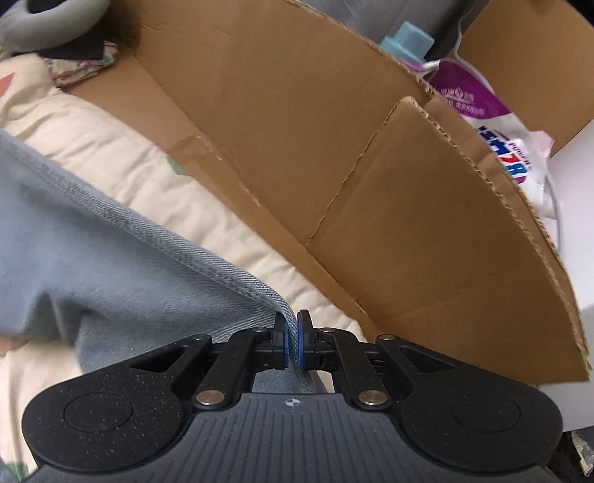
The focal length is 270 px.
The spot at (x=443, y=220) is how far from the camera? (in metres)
0.176 metres

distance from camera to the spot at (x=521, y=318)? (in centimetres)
15.6 centimetres

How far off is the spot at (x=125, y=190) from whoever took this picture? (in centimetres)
27.1 centimetres

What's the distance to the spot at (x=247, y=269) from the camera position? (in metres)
0.287 metres

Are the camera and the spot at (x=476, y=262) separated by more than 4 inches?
yep

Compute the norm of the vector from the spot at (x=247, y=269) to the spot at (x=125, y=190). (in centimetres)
17.1 centimetres

